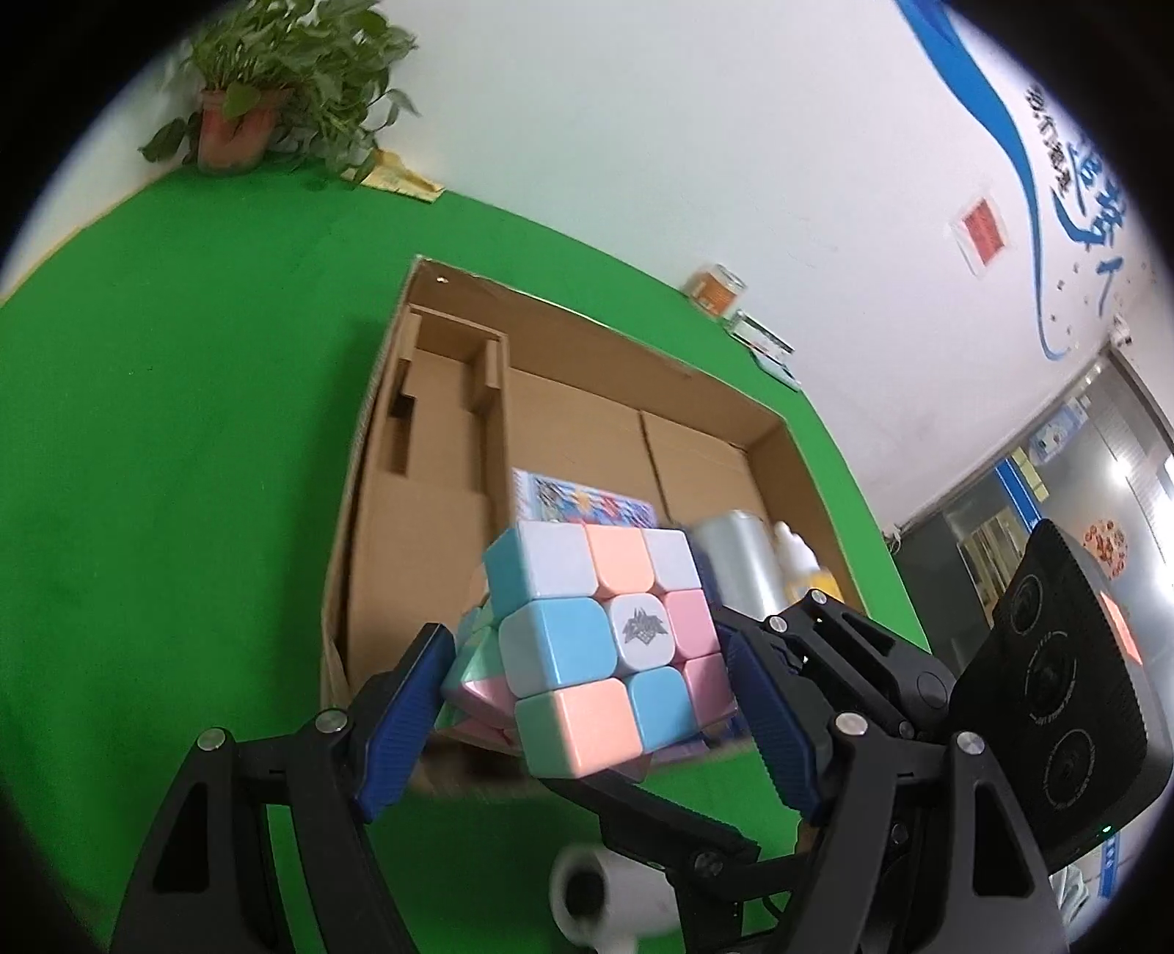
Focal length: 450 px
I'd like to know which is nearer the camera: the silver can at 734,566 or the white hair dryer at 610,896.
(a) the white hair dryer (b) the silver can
a
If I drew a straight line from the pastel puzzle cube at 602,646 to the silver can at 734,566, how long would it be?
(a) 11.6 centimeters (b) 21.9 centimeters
b
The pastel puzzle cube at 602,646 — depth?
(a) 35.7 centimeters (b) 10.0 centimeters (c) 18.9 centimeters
b
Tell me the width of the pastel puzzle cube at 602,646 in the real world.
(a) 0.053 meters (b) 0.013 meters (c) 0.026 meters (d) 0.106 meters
c
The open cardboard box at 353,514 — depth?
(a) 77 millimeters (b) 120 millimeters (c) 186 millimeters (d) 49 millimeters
c
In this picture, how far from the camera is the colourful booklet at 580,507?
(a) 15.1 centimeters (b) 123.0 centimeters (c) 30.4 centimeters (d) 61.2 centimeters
c
